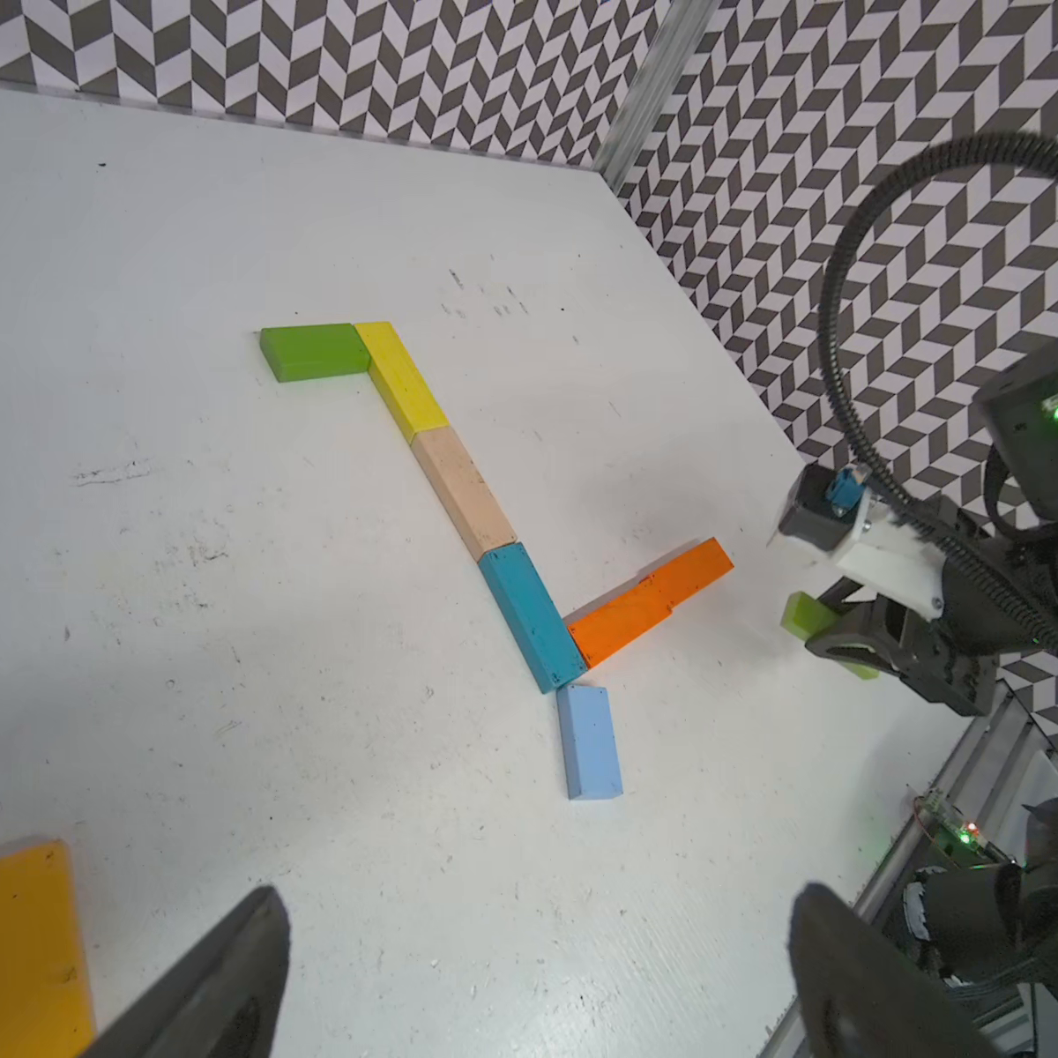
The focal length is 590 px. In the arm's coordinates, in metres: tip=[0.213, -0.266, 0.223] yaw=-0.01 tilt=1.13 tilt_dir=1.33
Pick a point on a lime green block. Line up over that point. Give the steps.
Lime green block: pixel (807, 619)
Spot straight below the gripper: (296, 960)
Offset right in the image ≈ 0.271 m
Offset up in the image ≈ 0.178 m
Image right, in the arm's axes = (cos(yaw), sin(yaw)) = (cos(-0.01), sin(-0.01)) = (1.000, -0.010)
Image up, in the arm's axes = (-sin(yaw), cos(yaw)) = (0.010, 1.000)
Move = offset right × image right + offset up × image up = 0.271 × (1.000, -0.010) + 0.178 × (0.010, 1.000) = (0.273, 0.175) m
Goal = tip + move = (0.213, -0.266) + (0.273, 0.175) = (0.486, -0.091) m
Length of the move = √(0.273² + 0.175²) = 0.324 m
Lined up already (within 0.02 m)? 0.324 ≥ 0.02, so no
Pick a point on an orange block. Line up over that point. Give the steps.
Orange block: pixel (630, 614)
Spot straight below the gripper: (296, 960)
Offset right in the image ≈ 0.185 m
Offset up in the image ≈ 0.193 m
Image right, in the arm's axes = (cos(yaw), sin(yaw)) = (cos(-0.01), sin(-0.01)) = (1.000, -0.010)
Image up, in the arm's axes = (-sin(yaw), cos(yaw)) = (0.010, 1.000)
Move = offset right × image right + offset up × image up = 0.185 × (1.000, -0.010) + 0.193 × (0.010, 1.000) = (0.187, 0.191) m
Goal = tip + move = (0.213, -0.266) + (0.187, 0.191) = (0.400, -0.075) m
Length of the move = √(0.187² + 0.191²) = 0.267 m
Lined up already (within 0.02 m)? 0.267 ≥ 0.02, so no
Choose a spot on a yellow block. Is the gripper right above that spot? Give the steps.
Yellow block: pixel (31, 997)
Spot straight below the gripper: (296, 960)
Offset right in the image ≈ -0.087 m
Offset up in the image ≈ -0.012 m
Image right, in the arm's axes = (cos(yaw), sin(yaw)) = (cos(-0.01), sin(-0.01)) = (1.000, -0.010)
Image up, in the arm's axes = (-sin(yaw), cos(yaw)) = (0.010, 1.000)
Move = offset right × image right + offset up × image up = -0.087 × (1.000, -0.010) + (-0.012) × (0.010, 1.000) = (-0.087, -0.011) m
Goal = tip + move = (0.213, -0.266) + (-0.087, -0.011) = (0.126, -0.277) m
Length of the move = √((-0.087)² + (-0.011)²) = 0.088 m
Lined up (within 0.02 m)? 0.088 ≥ 0.02, so no
